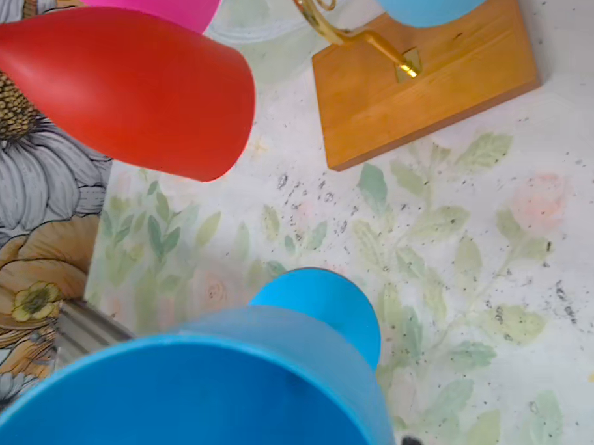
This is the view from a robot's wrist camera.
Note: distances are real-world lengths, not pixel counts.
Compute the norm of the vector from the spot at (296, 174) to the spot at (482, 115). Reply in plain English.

It comes to 21.7 cm.

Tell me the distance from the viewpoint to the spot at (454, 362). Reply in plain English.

The spot at (454, 362) sits about 35.5 cm away.

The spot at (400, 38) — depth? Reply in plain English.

39.5 cm, roughly.

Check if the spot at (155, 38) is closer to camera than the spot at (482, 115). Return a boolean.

True

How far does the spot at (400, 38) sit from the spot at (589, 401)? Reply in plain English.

Close to 32.6 cm.

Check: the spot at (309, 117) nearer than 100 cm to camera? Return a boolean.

True

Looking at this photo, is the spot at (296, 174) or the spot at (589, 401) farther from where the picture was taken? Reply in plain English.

The farther one is the spot at (296, 174).

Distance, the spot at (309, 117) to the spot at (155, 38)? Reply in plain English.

I get 26.3 cm.

